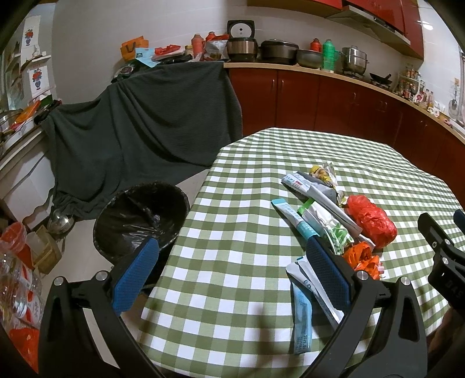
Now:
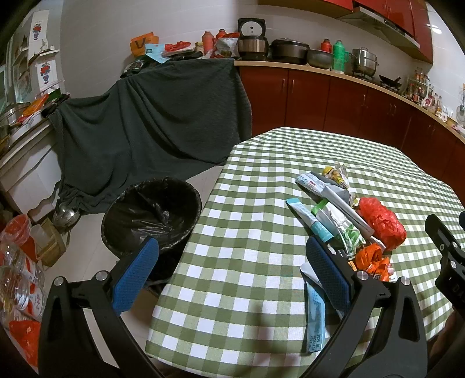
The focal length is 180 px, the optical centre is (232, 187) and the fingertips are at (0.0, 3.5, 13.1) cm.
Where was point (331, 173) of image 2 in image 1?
[318, 172]
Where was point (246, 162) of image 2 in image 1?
[232, 164]
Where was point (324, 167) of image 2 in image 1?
[312, 166]
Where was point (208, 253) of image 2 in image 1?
[194, 255]
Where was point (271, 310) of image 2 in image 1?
[257, 311]
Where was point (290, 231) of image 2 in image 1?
[275, 232]
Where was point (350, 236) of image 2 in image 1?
[338, 235]
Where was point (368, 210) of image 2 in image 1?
[356, 208]
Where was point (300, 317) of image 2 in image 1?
[286, 318]
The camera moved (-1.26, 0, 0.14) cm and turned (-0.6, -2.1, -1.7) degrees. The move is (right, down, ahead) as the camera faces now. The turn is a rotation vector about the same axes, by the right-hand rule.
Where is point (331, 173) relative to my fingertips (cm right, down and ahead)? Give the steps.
Match in image 1: (318, 172)
Lens distortion: too large to triangulate
Depth ≈ 26.6 cm
Right of the camera ≈ 16.4 cm
Down from the camera ≈ -2.4 cm
Offset = (right, down, depth) − fingertips = (16.4, -2.4, 26.6) − (0.0, 3.5, 13.1) = (16.4, -5.9, 13.5) cm
Is that point where the fingertips would close? no
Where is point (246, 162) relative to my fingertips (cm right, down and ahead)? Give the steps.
Match in image 1: (232, 164)
Lens distortion: small
With the camera's turn undone = (232, 164) rotated by (0.6, 2.1, 1.7) degrees = (239, 162)
Disparity in x = 239 − 246 = -7 px, too small to triangulate
Depth ≈ 33.7 cm
Right of the camera = (x − centre x) × depth / focal length = (246 − 232) × 33.7 / 180 = 2.6 cm
Down from the camera = (y − centre y) × depth / focal length = (162 − 187) × 33.7 / 180 = -4.7 cm
Offset = (right, down, depth) − fingertips = (2.6, -4.7, 33.7) − (0.0, 3.5, 13.1) = (2.6, -8.2, 20.6) cm
Is that point where the fingertips would close? no
